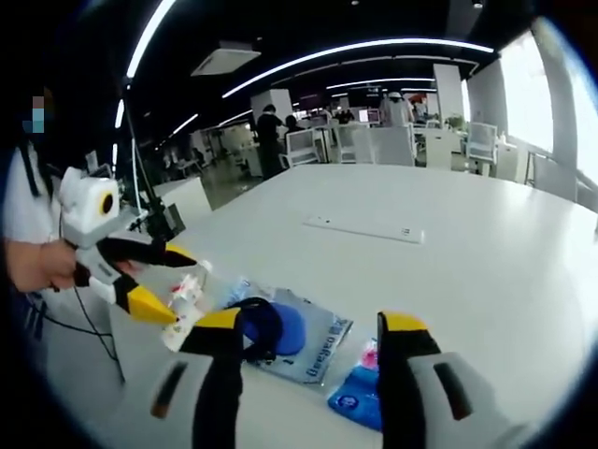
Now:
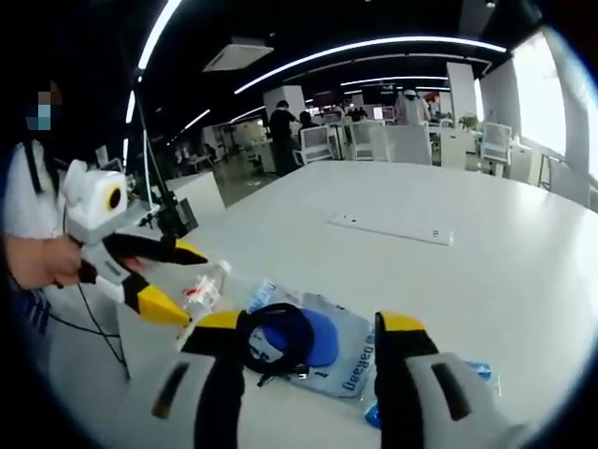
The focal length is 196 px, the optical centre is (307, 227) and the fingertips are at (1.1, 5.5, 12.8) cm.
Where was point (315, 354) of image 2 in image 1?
[282, 343]
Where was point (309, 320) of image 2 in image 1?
[279, 313]
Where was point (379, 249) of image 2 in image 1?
[351, 247]
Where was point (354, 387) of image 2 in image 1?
[317, 373]
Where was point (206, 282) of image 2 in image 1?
[189, 280]
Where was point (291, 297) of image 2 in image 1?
[263, 293]
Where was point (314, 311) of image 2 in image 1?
[284, 304]
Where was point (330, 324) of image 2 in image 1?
[298, 316]
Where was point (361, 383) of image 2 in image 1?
[322, 370]
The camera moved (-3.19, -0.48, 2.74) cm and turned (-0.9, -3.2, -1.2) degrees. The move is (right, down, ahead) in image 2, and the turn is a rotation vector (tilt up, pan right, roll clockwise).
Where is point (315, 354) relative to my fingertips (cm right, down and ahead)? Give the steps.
In image 1: (282, 343)
Lens distortion: too large to triangulate
Depth ~ 20.2 cm
Right of the camera ~ 1.0 cm
Down from the camera ~ 15.5 cm
Offset = (right, down, depth) - fingertips = (1.0, 15.5, 20.2) - (1.1, 5.5, 12.8) = (-0.1, 10.0, 7.4) cm
Between the fingers? no
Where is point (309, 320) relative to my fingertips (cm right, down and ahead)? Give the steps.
In image 1: (279, 313)
Lens distortion: too large to triangulate
Depth ~ 24.6 cm
Right of the camera ~ 0.4 cm
Down from the camera ~ 12.7 cm
Offset = (right, down, depth) - fingertips = (0.4, 12.7, 24.6) - (1.1, 5.5, 12.8) = (-0.7, 7.2, 11.8) cm
Between the fingers? no
